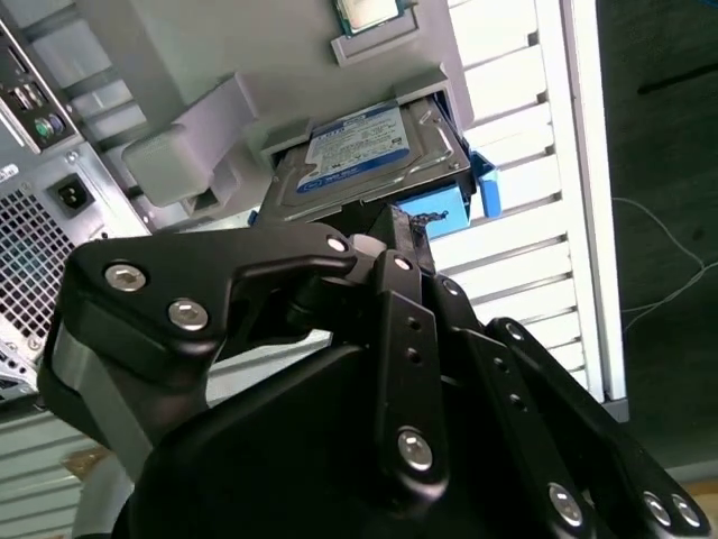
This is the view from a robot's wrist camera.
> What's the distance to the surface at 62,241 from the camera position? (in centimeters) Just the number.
29
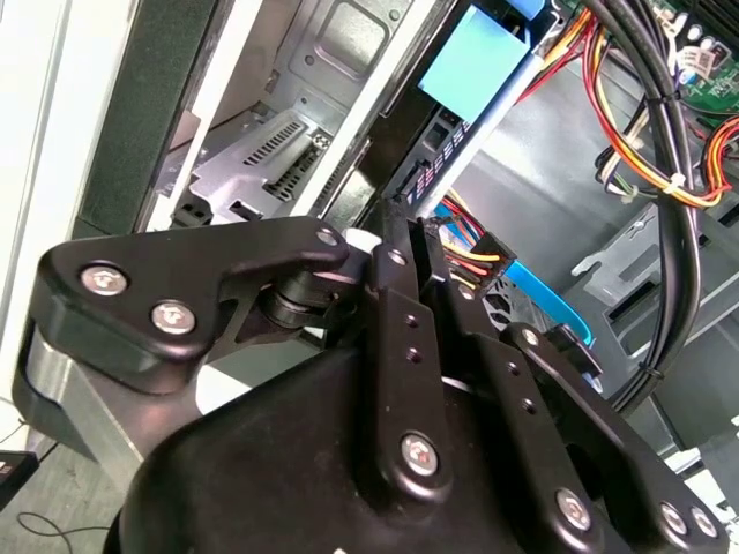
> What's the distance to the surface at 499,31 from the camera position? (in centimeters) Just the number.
13
